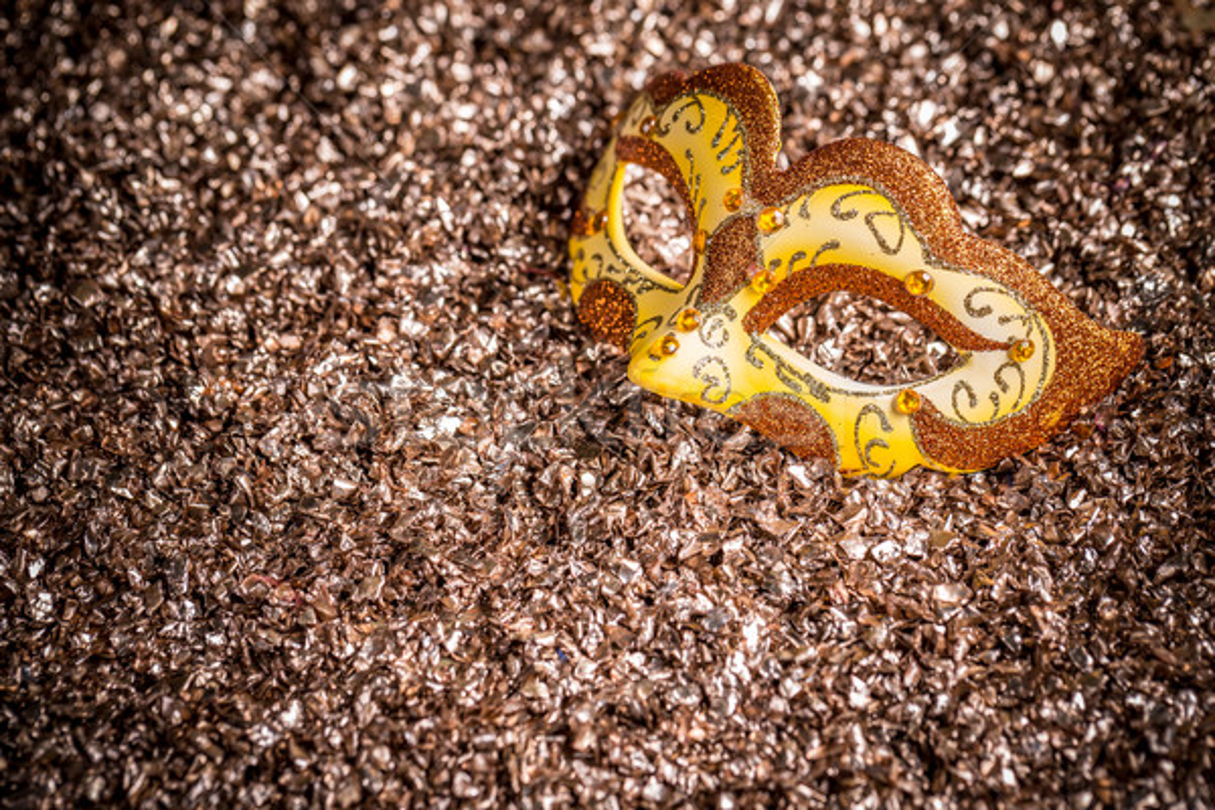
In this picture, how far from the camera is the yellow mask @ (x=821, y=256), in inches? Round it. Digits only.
9
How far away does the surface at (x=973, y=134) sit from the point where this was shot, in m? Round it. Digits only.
0.28
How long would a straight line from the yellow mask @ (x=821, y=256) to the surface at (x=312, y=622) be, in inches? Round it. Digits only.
4
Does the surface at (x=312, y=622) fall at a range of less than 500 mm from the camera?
Yes
